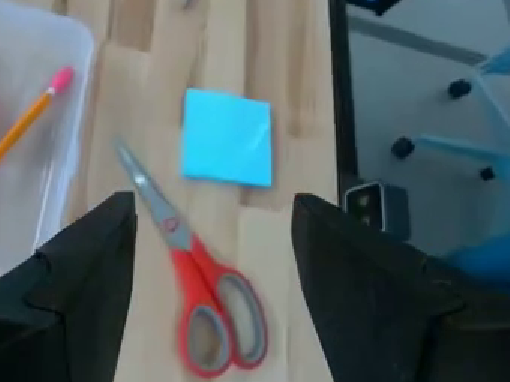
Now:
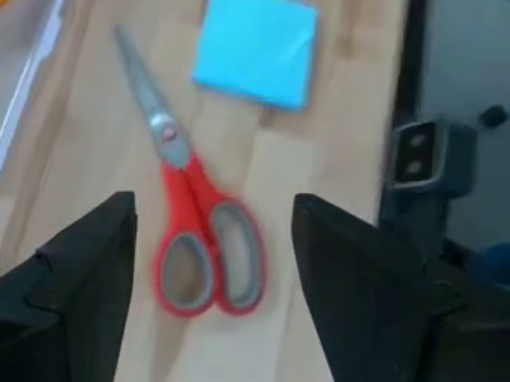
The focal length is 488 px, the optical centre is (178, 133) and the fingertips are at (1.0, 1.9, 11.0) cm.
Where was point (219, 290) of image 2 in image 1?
[233, 351]
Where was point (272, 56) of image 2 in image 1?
[242, 147]
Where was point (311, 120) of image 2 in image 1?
[278, 193]
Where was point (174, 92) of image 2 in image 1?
[170, 187]
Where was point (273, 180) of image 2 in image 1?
[260, 249]
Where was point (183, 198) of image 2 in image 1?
[193, 276]
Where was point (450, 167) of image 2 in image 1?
[394, 219]
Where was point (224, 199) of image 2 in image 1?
[225, 271]
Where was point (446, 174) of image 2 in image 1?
[392, 226]
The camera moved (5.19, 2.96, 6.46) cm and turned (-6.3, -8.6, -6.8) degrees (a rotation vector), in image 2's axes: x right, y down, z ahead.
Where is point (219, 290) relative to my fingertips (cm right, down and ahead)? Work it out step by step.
Same point in image 1: (233, 351)
Lens distortion: small
With the camera's turn undone = (233, 351) rotated by (6.3, 8.6, 6.8) degrees = (282, 303)
Parallax in x = 282 - 219 = 63 px
Pixels from centre = 282 - 178 = 104 px
Depth = (focal length * move right - pixels from centre * move ahead) / parallax = (488 * 5.19 - 104 * 6.46) / 63 = (2532.72 - 671.84) / 63 = 1860.88 / 63 = 29.5 cm
Right of the camera = (x - centre x) * depth / focal length = (219 - 178) * 29.5 / 488 = 2.5 cm
Down from the camera = (y - centre y) * depth / focal length = (290 - 133) * 29.5 / 488 = 9.5 cm
Offset = (right, down, depth) - fingertips = (2.5, 9.5, 29.5) - (1.0, 1.9, 11.0) = (1.5, 7.6, 18.5) cm
Would the fingertips close on that exact spot? no
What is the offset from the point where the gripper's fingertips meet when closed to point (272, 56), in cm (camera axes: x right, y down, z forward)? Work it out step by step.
Same point in image 1: (242, 147)
Lens distortion: small
With the camera's turn undone = (242, 147) rotated by (6.3, 8.6, 6.8) degrees = (320, 105)
Parallax in y = 105 - 56 = 49 px
Pixels from centre = 105 - 133 = -28 px
Depth = (focal length * move down - pixels from centre * move ahead) / parallax = (488 * 2.96 - (-28) * 6.46) / 49 = (1444.48 - (-180.88)) / 49 = 1625.36 / 49 = 33.2 cm
Right of the camera = (x - centre x) * depth / focal length = (272 - 178) * 33.2 / 488 = 6.4 cm
Down from the camera = (y - centre y) * depth / focal length = (56 - 133) * 33.2 / 488 = -5.2 cm
Offset = (right, down, depth) - fingertips = (6.4, -5.2, 33.2) - (1.0, 1.9, 11.0) = (5.4, -7.1, 22.2) cm
Would the fingertips close on that exact spot? no
